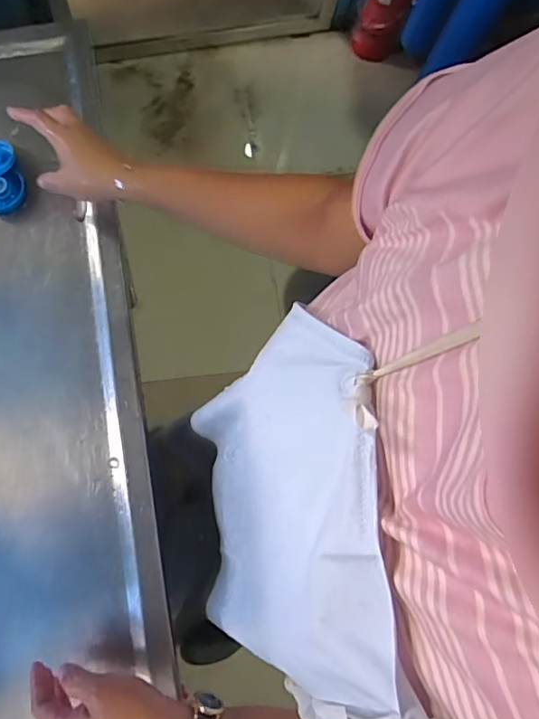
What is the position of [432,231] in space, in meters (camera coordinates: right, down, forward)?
(0.074, -0.061, 0.269)

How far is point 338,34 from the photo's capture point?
1738mm

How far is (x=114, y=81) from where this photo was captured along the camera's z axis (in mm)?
1573

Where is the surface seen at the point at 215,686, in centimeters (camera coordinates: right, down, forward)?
(-13.7, 75.9, 113.9)

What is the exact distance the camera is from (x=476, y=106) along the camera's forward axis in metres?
0.26

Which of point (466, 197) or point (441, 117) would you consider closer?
point (466, 197)

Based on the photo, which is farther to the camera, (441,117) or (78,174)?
(78,174)

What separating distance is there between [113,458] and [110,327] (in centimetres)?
14.4

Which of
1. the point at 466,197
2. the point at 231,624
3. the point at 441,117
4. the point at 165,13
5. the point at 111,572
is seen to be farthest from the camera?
the point at 165,13

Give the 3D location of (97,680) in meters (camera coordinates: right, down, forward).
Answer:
(-0.135, 0.248, 0.362)

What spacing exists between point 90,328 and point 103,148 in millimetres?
189

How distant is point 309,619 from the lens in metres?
0.27

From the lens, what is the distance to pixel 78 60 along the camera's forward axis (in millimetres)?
626

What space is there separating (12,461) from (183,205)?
320 mm

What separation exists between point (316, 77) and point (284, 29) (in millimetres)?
180

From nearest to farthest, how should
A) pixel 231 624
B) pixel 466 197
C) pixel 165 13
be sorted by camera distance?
pixel 466 197, pixel 231 624, pixel 165 13

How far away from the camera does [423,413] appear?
0.24 metres

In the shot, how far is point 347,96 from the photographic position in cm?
177.8

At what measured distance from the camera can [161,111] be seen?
158.5 cm

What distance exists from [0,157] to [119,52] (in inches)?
49.98

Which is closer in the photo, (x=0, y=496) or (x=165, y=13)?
(x=0, y=496)

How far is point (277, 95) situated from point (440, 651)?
1.82m

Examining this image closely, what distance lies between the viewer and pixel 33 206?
57.5 centimetres
